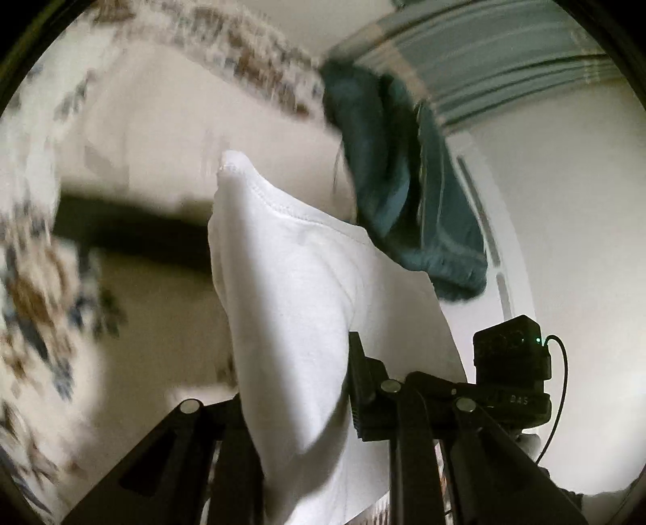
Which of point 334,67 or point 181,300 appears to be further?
point 334,67

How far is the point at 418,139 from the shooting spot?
434 mm

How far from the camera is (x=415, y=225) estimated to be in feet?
1.530

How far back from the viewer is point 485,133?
3.430ft

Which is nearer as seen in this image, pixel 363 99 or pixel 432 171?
pixel 432 171

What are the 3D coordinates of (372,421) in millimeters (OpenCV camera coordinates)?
(17, 52, 73)

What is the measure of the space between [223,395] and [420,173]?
1.678 ft

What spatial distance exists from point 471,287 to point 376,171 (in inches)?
25.97

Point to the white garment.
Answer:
[291, 283]

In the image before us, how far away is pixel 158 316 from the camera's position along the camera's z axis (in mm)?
255

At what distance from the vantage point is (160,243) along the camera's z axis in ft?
0.803

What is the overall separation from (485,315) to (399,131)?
32.46 inches

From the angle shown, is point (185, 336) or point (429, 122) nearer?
point (185, 336)

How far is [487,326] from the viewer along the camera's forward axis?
855 millimetres

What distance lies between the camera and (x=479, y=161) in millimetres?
1044

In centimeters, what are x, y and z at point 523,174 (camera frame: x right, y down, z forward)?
(104.3, -50.7, 89.0)

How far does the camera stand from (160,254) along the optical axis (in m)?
0.260

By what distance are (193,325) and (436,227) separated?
1.544ft
